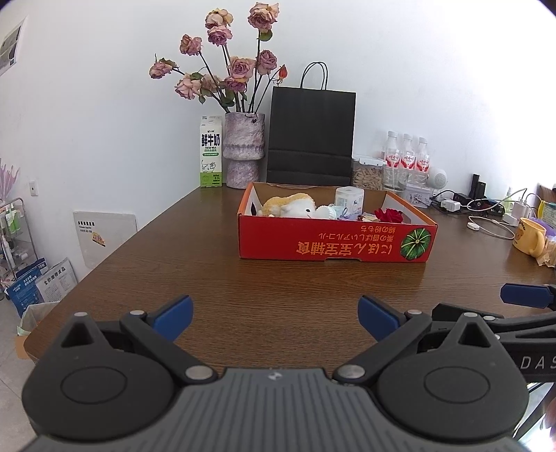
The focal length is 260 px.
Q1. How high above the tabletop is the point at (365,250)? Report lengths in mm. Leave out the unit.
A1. 23

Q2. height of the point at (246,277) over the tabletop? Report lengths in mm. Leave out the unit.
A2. 0

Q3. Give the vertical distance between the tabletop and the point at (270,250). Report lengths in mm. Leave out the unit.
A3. 19

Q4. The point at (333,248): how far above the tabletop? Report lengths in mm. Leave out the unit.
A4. 26

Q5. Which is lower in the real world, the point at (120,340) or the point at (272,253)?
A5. point at (272,253)

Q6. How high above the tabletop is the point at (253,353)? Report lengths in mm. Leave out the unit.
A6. 0

